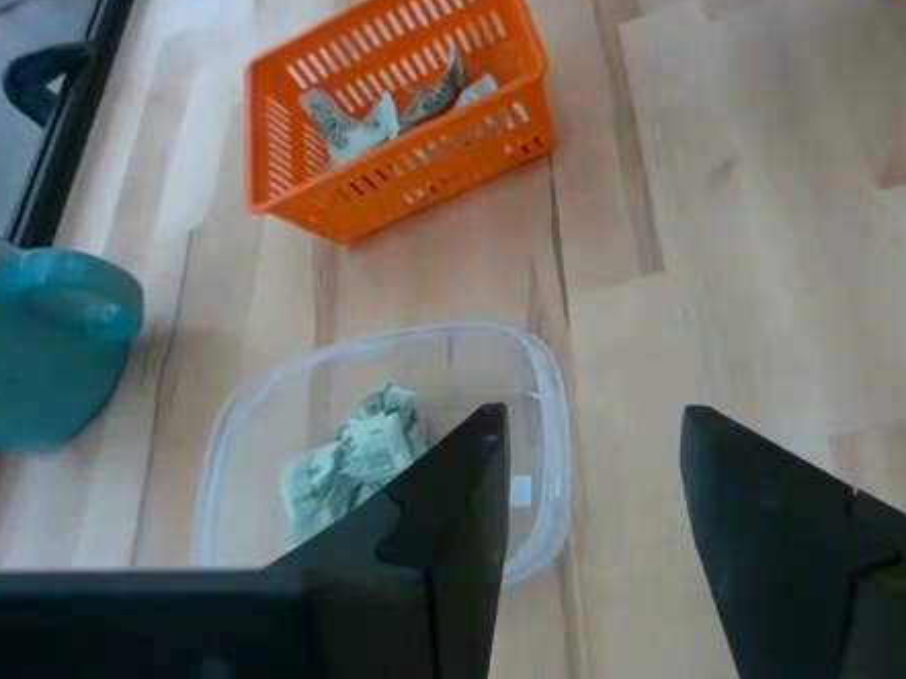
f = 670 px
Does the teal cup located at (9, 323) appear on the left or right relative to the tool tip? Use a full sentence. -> Measured against the claw, the teal cup located at (9, 323) lies left.
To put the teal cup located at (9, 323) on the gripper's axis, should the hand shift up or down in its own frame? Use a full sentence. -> For pointing at the teal cup located at (9, 323), the required vertical shift in the tool frame is down.
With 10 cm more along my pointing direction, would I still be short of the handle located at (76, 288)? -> Yes
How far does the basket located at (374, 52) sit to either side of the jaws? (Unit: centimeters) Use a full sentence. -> Compared with the fingertips, the basket located at (374, 52) sits off to the side by 10.0 cm to the left.
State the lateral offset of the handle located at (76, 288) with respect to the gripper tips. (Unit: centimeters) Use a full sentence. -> The off-center distance of the handle located at (76, 288) from the gripper centerline is 23.2 cm to the left.
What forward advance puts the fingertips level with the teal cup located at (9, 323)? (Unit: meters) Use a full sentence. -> The teal cup located at (9, 323) lies ahead of the gripper tips, along the gripper axis, by 0.193 m.
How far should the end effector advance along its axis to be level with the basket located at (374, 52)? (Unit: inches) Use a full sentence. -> The axial distance from the jaws to the basket located at (374, 52) is 11.5 in.
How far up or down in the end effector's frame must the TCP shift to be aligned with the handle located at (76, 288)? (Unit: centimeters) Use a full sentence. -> The up/down offset of the handle located at (76, 288) from the tool axis, in the tool frame, is 3.9 cm down.
